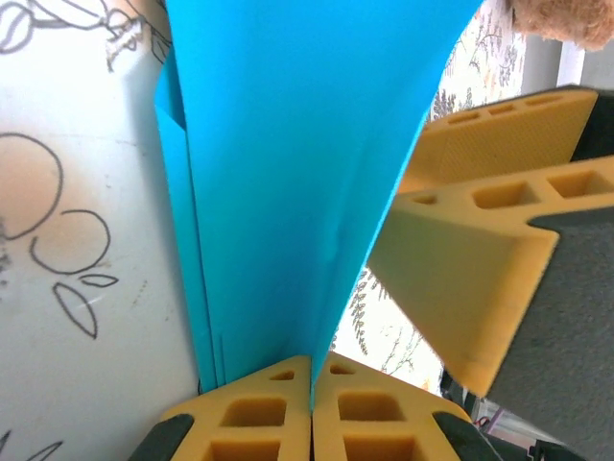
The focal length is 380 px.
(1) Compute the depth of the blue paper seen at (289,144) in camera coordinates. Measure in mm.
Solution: The blue paper seen at (289,144) sits about 67mm away.
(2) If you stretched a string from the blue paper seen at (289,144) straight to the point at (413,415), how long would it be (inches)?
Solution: About 2.0in, straight-line.
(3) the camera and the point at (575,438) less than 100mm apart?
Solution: Yes.
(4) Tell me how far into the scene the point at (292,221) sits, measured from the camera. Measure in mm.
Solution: I'd say 74mm.
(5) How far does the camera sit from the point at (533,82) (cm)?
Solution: Approximately 52.7cm.
